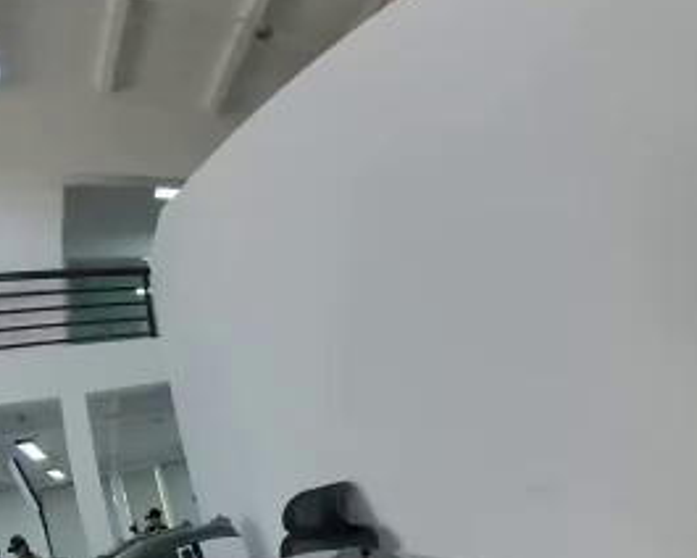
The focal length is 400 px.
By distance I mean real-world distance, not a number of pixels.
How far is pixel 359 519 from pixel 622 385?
94.0cm

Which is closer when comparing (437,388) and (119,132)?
(437,388)

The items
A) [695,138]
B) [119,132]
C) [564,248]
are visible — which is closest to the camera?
[695,138]

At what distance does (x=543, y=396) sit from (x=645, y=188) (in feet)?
1.424

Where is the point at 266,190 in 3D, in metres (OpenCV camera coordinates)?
(-0.355, -0.390, 1.737)

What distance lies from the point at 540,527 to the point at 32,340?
171.59 inches

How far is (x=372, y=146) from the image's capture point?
118.1 centimetres

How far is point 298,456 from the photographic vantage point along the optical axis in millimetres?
1482

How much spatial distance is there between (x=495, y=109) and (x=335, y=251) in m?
0.661

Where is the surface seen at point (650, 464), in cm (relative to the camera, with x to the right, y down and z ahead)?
(52.6, 30.2, 53.1)

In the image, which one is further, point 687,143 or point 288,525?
point 288,525

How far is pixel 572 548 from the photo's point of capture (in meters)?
0.612

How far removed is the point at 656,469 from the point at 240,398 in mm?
1847

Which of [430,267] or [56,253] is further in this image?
[56,253]

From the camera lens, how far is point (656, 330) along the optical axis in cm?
55.9

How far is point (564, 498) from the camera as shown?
64.9cm

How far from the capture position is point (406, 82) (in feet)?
3.522

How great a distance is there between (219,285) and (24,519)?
25.222ft

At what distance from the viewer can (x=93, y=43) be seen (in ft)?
14.233

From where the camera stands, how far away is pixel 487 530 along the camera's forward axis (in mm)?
779

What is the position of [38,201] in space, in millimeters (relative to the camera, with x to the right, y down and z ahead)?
(-3598, -1024, 4037)

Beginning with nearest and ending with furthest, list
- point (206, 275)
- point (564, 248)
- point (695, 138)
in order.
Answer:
point (695, 138), point (564, 248), point (206, 275)

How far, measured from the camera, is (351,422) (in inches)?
47.76
